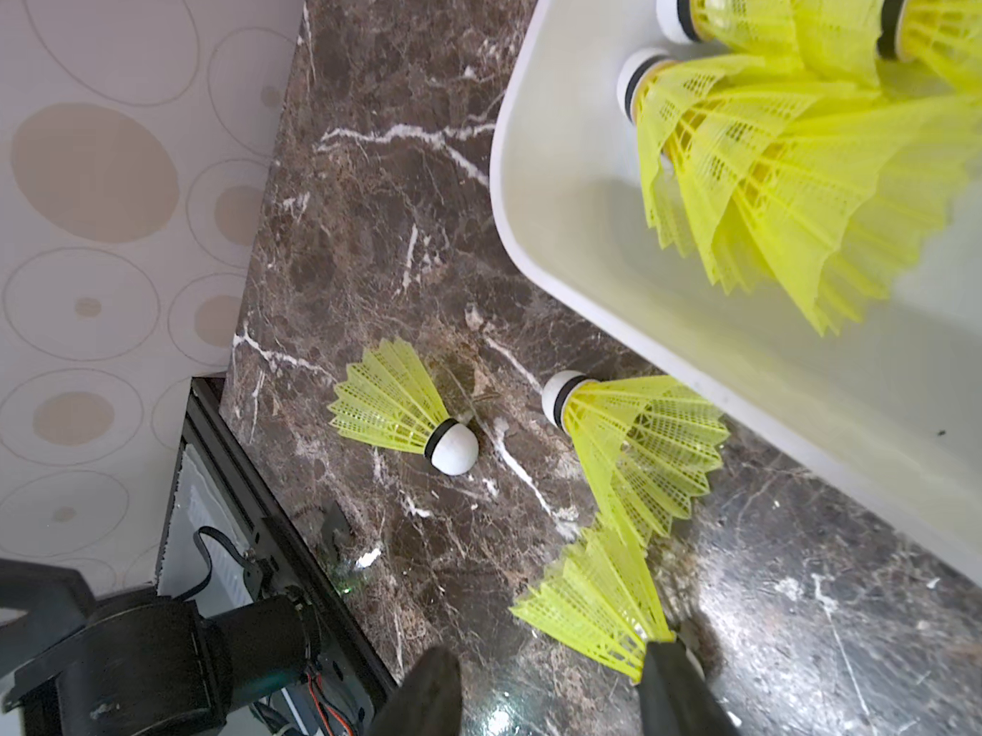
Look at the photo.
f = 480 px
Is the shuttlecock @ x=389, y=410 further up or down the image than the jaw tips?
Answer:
The shuttlecock @ x=389, y=410 is further up in the image.
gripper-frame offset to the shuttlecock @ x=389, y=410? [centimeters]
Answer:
Move 9.1 cm left, 3.6 cm down and 16.8 cm forward.
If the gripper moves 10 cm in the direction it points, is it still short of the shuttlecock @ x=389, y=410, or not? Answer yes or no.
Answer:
yes
